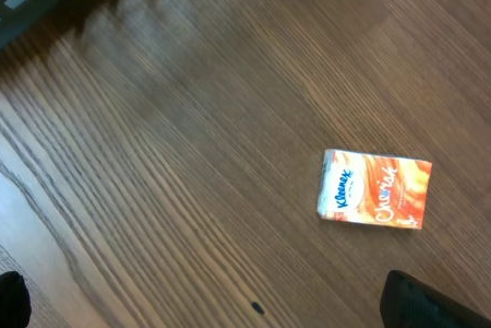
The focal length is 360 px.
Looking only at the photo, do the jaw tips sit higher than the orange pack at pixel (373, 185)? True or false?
False.
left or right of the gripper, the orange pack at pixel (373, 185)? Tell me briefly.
Right, no doubt.
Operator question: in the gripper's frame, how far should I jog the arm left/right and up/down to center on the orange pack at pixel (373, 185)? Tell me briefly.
The gripper should go 0.122 m right and 0.053 m down.
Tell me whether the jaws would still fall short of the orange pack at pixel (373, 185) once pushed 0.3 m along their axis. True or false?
False
